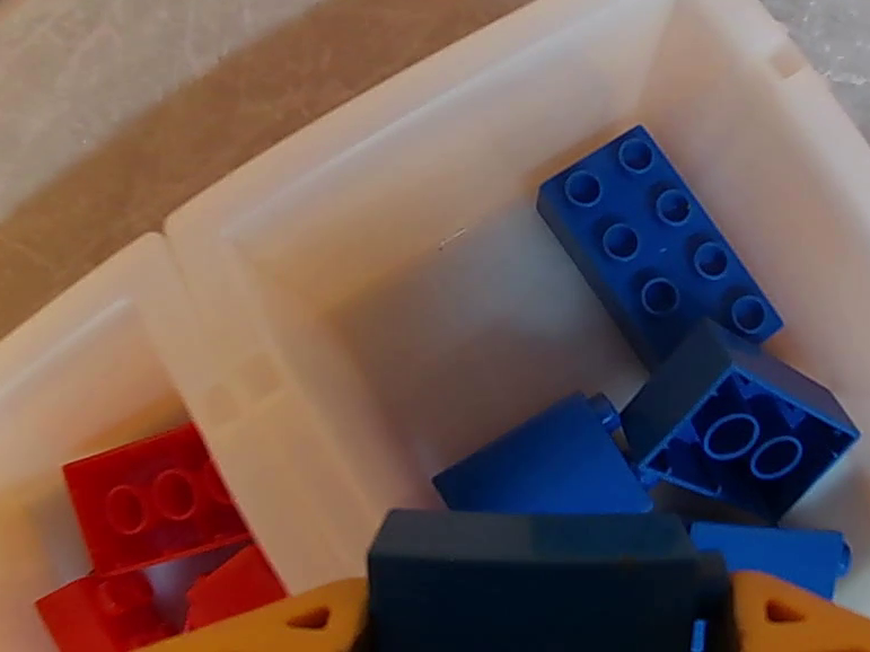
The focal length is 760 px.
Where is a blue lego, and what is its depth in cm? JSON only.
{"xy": [641, 238], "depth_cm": 18.5}
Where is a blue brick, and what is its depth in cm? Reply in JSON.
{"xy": [726, 423], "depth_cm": 16.6}
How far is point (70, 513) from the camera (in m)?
0.180
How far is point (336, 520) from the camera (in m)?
0.114
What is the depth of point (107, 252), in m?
0.207
